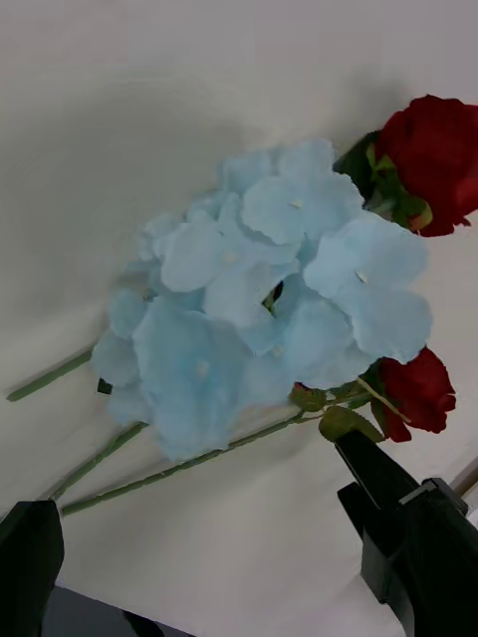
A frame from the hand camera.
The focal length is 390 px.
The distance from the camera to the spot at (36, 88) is 18.5 cm.
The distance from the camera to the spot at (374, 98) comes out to 26.4 cm.
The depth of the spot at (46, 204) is 20.6 cm.
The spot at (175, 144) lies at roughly 22.2 cm from the camera.
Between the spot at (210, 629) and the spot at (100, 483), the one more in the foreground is the spot at (100, 483).
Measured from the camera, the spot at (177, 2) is 19.6 cm away.
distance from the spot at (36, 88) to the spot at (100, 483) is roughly 25.7 cm
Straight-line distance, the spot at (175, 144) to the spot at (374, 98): 14.5 cm.
